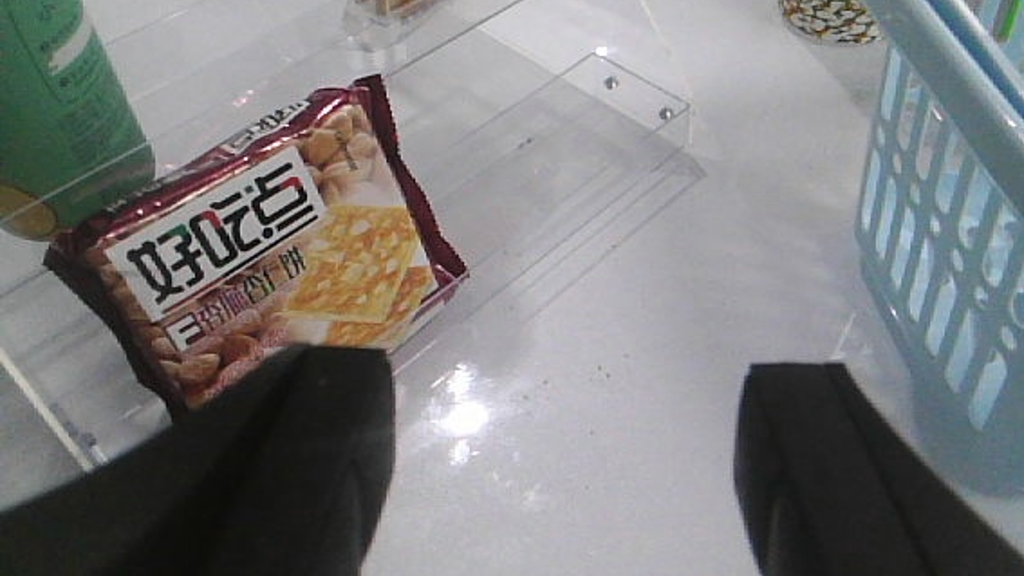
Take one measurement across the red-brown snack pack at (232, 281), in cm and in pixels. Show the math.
Physical size: about 13.7 cm
Opposite edges: (121, 340), (417, 186)
Size in the image = sqrt((417 - 121)^2 + (340 - 186)^2) = 334 px
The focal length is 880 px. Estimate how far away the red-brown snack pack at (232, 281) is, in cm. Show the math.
Distance from the camera = focal length * physical size / size in the image = 880 * 13.7 / 334 = 36.1 cm
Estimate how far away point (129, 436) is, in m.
0.408
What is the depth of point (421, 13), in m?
0.442
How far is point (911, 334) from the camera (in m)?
0.419
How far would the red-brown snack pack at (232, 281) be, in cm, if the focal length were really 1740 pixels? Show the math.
Distance from the camera = focal length * physical size / size in the image = 1740 * 13.7 / 334 = 71.4 cm
